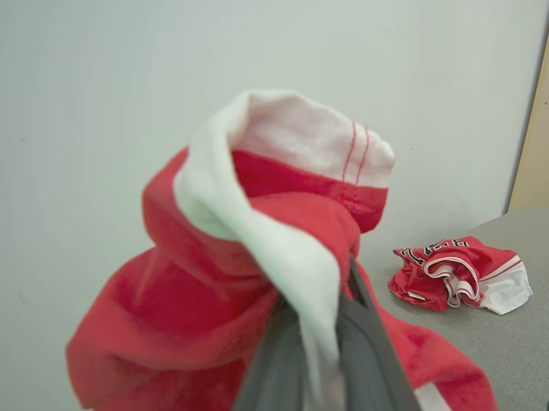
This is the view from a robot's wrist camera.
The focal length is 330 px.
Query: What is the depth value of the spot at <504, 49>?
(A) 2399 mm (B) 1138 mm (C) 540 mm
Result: B
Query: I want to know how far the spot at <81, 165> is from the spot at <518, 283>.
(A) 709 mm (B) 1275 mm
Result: A
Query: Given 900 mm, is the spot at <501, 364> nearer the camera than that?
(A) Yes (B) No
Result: A
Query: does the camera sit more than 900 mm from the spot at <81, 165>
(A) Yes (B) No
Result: B
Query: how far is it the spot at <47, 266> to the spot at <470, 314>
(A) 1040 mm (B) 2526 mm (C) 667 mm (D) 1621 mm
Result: C
